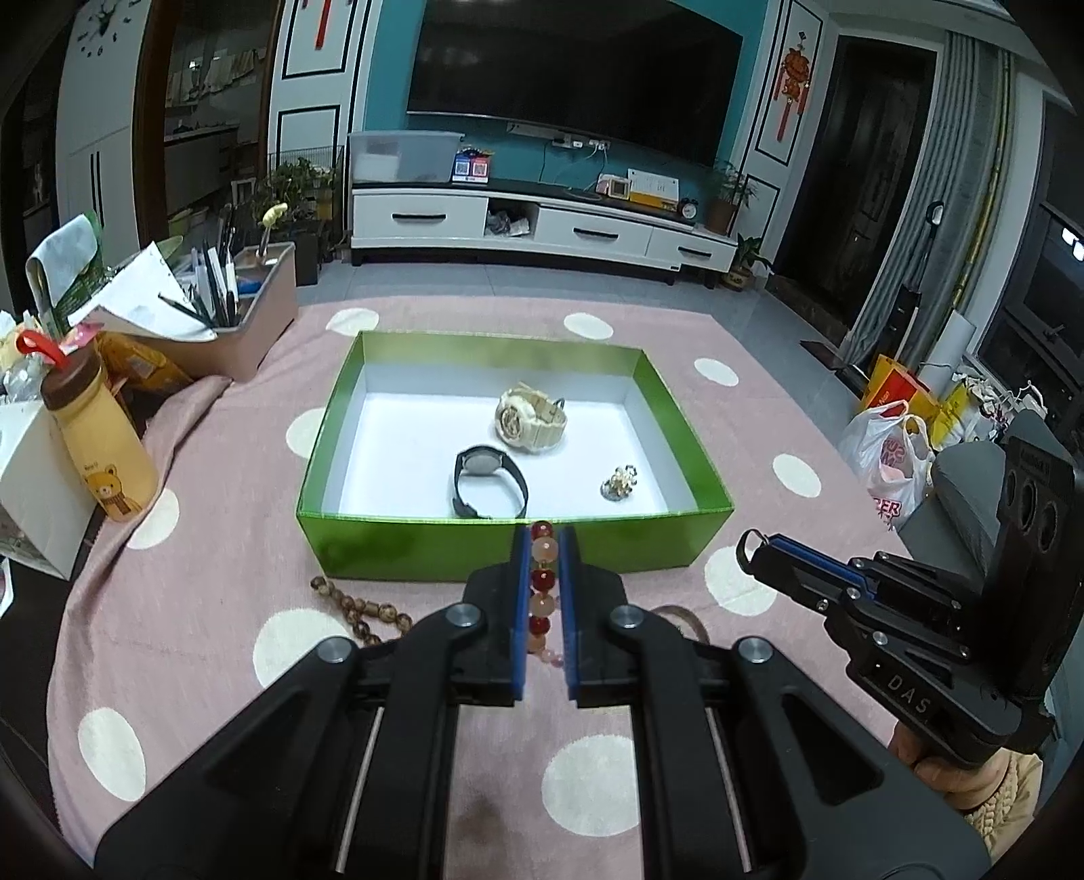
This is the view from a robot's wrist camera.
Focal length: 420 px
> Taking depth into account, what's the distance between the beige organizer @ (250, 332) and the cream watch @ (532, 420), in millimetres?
Just about 317 mm.
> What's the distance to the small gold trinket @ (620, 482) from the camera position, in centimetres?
It's roughly 33.6 cm from the lens.
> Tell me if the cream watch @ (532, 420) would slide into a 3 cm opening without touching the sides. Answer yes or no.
No
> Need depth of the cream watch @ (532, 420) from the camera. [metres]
I'd estimate 0.347 m.
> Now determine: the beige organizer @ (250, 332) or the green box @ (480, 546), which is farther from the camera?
That would be the beige organizer.
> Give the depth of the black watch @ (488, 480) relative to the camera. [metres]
0.336 m, roughly.
